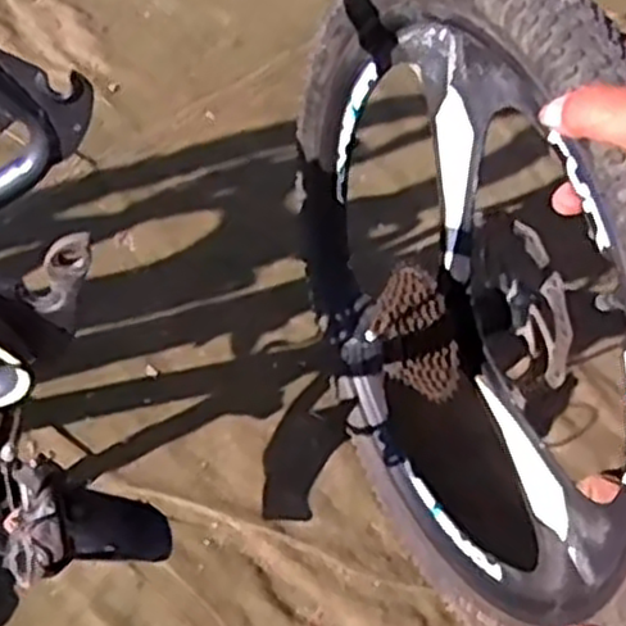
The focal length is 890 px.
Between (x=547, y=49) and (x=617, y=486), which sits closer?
(x=547, y=49)

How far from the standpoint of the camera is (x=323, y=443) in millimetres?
913

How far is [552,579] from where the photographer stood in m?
0.623

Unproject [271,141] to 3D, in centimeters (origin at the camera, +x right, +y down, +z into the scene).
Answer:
(-5.5, -22.3, 117.8)

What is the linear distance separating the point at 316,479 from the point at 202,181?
17.16 inches

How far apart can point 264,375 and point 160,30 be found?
2.016 feet

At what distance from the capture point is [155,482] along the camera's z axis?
34.52 inches

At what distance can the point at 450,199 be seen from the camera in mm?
633

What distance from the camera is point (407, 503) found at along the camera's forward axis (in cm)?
84.1

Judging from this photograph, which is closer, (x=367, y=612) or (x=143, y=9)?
(x=367, y=612)

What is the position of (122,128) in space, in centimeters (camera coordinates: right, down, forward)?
(-25.0, -24.1, 118.2)

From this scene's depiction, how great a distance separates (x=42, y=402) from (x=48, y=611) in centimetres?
22.1

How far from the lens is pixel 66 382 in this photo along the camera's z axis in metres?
0.940

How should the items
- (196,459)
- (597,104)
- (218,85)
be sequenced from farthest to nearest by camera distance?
(218,85) > (196,459) > (597,104)

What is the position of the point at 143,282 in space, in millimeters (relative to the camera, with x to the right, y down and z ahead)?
(-198, -35, 1042)

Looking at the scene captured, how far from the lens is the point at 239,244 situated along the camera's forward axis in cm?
108.5

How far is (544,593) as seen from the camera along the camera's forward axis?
630 millimetres

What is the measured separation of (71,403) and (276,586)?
0.289 metres

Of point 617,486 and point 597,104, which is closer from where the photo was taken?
point 597,104

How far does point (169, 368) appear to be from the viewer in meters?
0.971

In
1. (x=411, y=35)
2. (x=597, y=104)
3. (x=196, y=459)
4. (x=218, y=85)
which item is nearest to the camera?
(x=597, y=104)

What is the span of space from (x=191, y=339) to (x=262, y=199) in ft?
0.715

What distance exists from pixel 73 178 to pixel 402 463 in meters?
0.576
